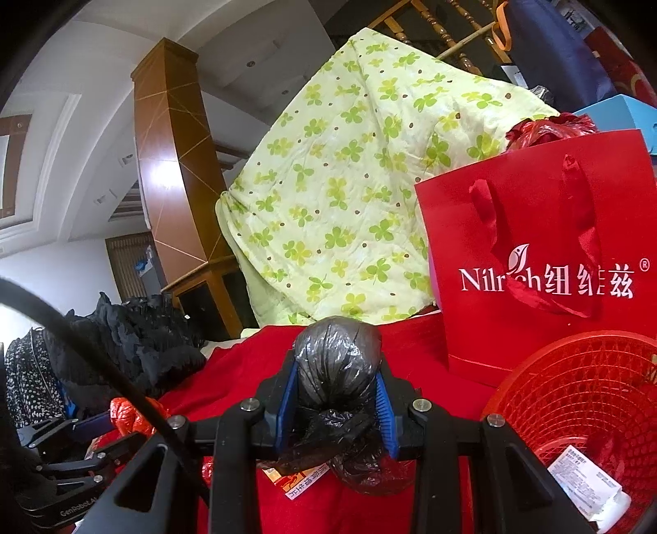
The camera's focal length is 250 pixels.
How far back from the lens is pixel x=240, y=211? Roughly is fine.

47 inches

Depth to pixel x=236, y=124, please. Roughly is fine.

104 inches

Please tell me the depth of pixel x=377, y=286 as seen from the camera. Roughly is fine.

37 inches

Is the gap between the camera and the black bag near x=337, y=362 smaller than 3 inches?

no

Looking at this photo, what's the depth of the red paper bag near x=546, y=254? Roughly is fine.

8 inches

